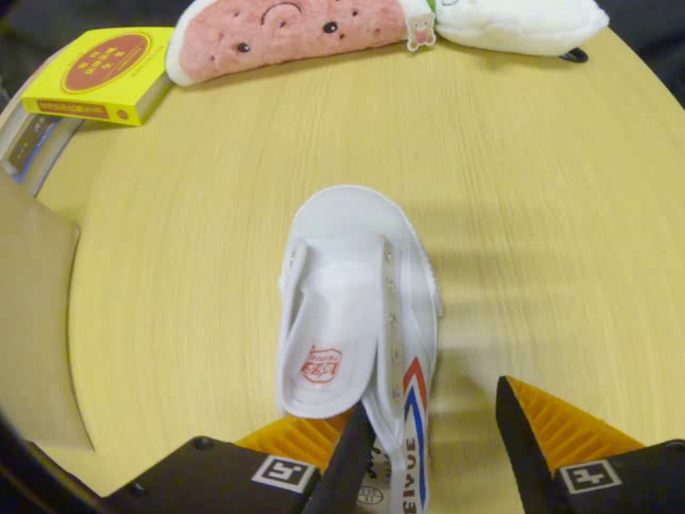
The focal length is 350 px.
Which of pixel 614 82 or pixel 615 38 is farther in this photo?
pixel 615 38

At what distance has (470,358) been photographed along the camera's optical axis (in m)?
0.177

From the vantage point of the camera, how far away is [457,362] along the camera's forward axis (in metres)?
0.178

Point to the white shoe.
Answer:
(359, 310)

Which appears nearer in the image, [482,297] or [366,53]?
[482,297]

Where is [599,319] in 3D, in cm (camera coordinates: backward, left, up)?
(-16.6, -15.3, -4.9)

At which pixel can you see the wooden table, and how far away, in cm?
[594, 246], 18.7 cm

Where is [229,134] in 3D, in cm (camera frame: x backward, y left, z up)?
(-29.7, 11.6, 12.5)

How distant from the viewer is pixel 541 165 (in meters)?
0.223

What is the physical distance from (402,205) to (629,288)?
171mm

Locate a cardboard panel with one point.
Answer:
(12, 310)

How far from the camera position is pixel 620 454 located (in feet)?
0.178

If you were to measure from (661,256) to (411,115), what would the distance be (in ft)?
0.803

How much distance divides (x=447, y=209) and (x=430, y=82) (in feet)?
0.550

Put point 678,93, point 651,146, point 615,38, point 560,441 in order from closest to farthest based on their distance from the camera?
point 560,441 → point 651,146 → point 615,38 → point 678,93

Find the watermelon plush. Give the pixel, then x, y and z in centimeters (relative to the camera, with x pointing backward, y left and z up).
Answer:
(294,16), at (-25.5, 7.2, 25.7)

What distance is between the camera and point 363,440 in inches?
4.14

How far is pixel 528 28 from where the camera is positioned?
0.228 m

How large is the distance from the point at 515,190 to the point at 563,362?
0.141 meters

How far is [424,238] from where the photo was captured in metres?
0.215

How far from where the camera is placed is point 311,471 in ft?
0.246
